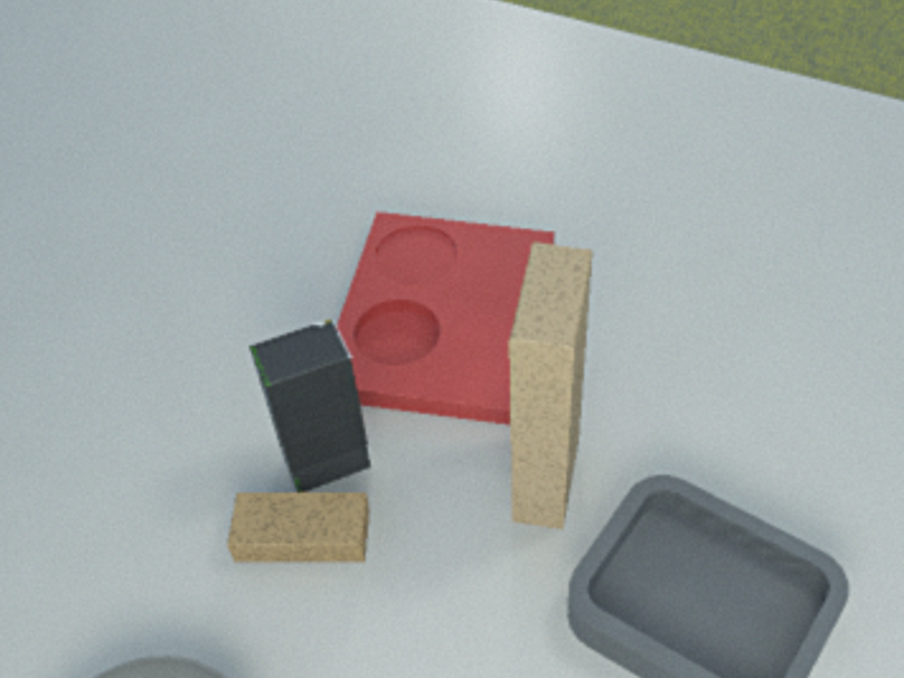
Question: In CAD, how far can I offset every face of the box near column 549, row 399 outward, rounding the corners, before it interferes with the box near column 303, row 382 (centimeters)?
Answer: 7.9

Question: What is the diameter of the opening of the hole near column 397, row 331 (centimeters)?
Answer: 4.9

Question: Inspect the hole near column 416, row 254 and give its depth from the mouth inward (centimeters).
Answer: 0.3

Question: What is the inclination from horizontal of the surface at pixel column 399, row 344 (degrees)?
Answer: 0

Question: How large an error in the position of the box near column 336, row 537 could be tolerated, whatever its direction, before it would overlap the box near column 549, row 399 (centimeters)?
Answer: 7.4

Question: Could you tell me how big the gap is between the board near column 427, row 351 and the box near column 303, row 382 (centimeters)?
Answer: 1.7

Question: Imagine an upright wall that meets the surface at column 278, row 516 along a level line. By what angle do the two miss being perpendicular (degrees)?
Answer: 0

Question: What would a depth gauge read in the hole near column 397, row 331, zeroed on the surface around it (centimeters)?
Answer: 1.0

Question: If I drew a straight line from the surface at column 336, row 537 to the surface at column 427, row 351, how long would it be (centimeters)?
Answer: 13.6

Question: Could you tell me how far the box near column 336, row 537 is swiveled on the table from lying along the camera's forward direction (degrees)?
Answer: 84

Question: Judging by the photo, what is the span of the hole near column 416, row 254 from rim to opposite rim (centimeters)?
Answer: 5.0

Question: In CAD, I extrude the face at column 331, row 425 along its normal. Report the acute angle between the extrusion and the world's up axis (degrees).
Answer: 90

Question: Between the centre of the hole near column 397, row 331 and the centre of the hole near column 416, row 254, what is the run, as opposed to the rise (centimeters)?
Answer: 6.2

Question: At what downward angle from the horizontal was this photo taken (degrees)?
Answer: 49

